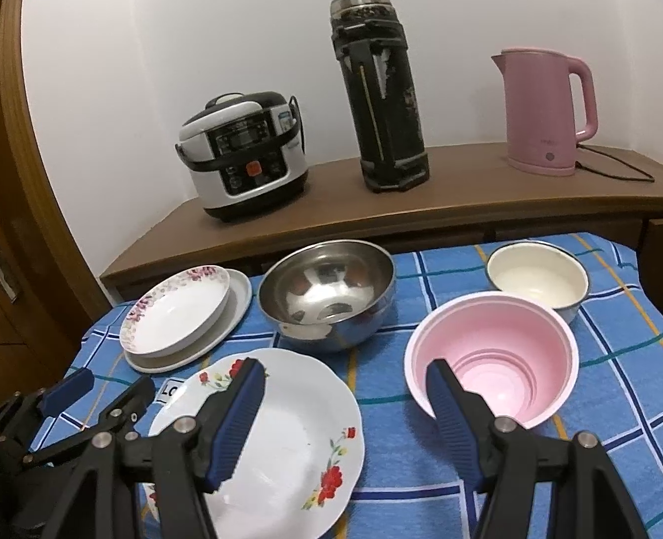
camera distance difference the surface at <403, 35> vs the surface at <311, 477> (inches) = 7.1
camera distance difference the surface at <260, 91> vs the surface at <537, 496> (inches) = 21.3
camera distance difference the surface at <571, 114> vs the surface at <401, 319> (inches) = 2.7
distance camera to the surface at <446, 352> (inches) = 8.5
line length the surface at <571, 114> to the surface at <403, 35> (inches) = 12.5
